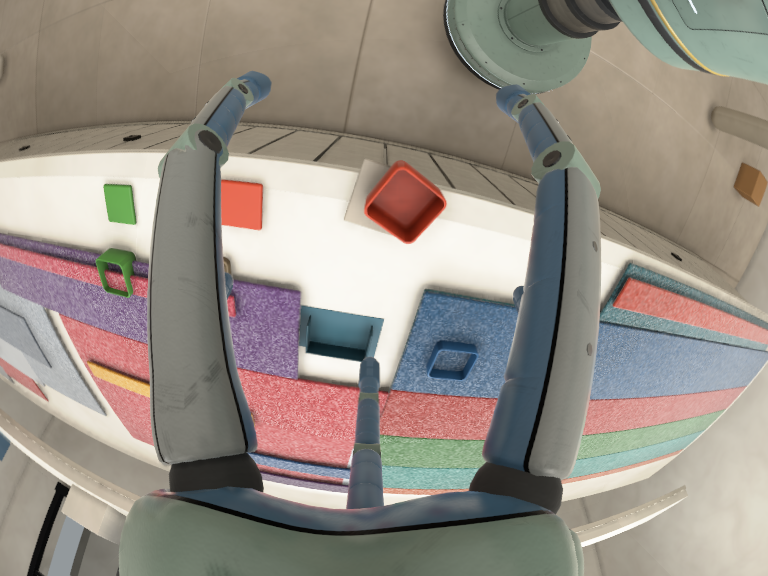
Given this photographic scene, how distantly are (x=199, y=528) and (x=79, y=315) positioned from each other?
807 mm

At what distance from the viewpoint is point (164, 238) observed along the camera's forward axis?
46mm

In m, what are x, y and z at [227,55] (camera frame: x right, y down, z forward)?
(-0.563, -0.836, 0.828)

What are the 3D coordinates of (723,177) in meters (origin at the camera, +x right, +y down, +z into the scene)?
(1.924, -0.626, 0.968)

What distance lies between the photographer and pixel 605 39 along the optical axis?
2.431 ft

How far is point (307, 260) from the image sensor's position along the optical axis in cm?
42.8

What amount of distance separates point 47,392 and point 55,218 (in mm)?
1115

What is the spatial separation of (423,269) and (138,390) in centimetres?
73.4

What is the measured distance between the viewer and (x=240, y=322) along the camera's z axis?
0.47 metres

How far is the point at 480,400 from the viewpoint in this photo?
57.8 centimetres

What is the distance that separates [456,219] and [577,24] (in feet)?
1.68

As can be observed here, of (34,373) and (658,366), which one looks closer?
(658,366)

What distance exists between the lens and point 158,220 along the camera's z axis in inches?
1.91

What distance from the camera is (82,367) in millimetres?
616

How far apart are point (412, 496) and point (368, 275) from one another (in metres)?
0.93

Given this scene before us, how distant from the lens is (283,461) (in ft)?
2.42

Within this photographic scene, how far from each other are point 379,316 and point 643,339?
55.0 centimetres

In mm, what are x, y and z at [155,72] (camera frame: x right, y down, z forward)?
(-905, -853, 817)

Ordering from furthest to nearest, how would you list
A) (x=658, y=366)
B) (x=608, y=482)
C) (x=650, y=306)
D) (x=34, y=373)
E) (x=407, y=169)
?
(x=608, y=482) > (x=34, y=373) > (x=658, y=366) > (x=650, y=306) > (x=407, y=169)

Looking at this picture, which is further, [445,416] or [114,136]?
[114,136]

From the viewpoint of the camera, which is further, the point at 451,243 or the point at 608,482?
the point at 608,482

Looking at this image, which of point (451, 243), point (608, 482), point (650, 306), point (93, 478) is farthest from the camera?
point (608, 482)

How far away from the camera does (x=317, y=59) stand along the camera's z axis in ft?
2.85
